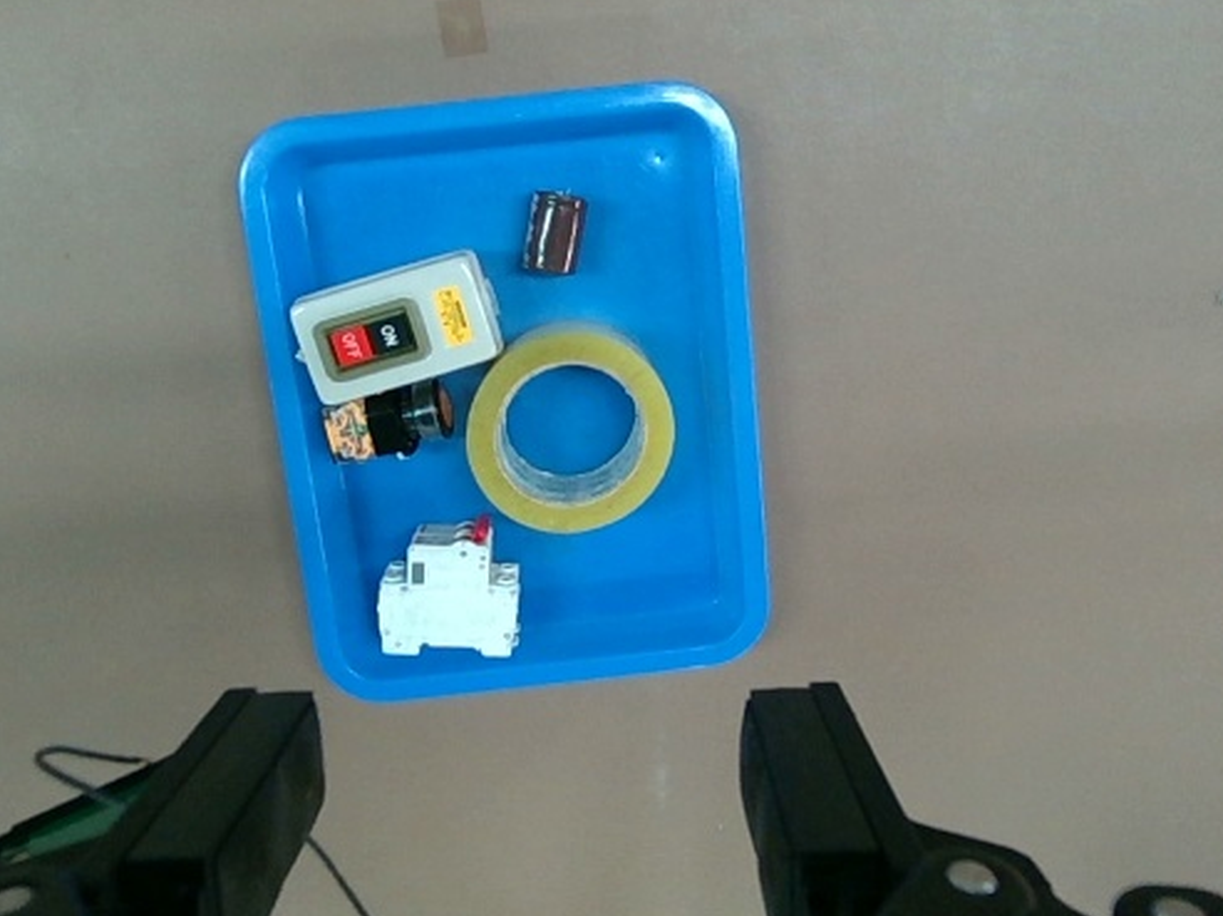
Q: If someone accidentally deleted half the image and the part of the blue tray at <355, 192> vanished, which half went, left or right?
A: left
Q: If the blue tray at <355, 192> were set centered on the tape, would some of the tape still show around it when seen from above?
A: no
Q: If someone wrote a plus sign in front of their answer for the length of the tape minus the length of the blue tray at <355, 192>, did they err?
A: yes
